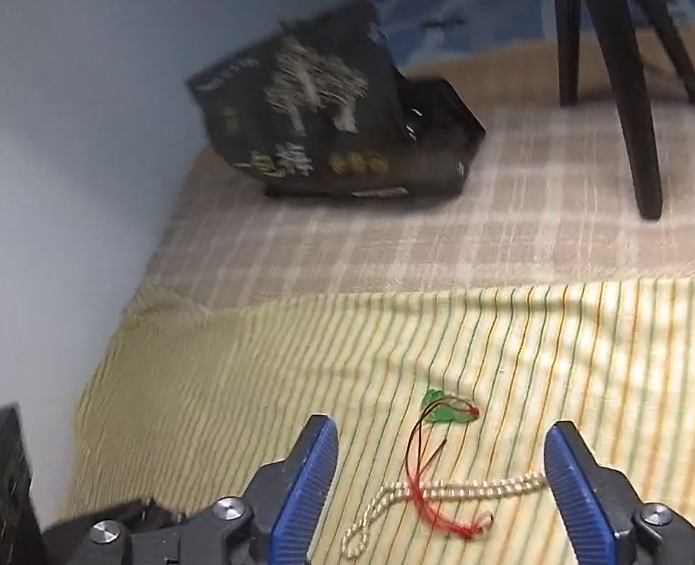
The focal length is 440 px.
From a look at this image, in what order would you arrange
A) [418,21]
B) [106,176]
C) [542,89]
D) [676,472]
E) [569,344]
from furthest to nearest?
[418,21], [106,176], [542,89], [569,344], [676,472]

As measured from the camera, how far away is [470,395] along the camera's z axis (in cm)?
20.8

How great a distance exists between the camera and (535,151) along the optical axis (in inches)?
10.73

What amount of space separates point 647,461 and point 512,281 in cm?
12.1

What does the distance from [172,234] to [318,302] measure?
313mm

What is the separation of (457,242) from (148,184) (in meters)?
0.443

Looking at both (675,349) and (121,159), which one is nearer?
(675,349)

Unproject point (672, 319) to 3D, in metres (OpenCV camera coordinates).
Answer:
(0.148, 0.015, 0.163)

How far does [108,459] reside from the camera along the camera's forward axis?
381 millimetres

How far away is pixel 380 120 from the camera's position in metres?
0.259

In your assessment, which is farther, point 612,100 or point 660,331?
point 612,100

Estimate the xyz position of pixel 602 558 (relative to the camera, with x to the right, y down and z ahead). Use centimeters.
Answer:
(4.4, 5.1, 5.9)

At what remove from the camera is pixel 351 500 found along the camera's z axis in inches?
8.59

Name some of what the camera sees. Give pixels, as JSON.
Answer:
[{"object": "pearl necklace", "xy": [470, 492]}]

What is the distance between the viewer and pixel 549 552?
14.8 centimetres

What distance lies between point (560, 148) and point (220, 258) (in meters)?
0.319

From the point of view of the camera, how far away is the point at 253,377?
30.8 centimetres

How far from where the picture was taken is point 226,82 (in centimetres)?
33.0
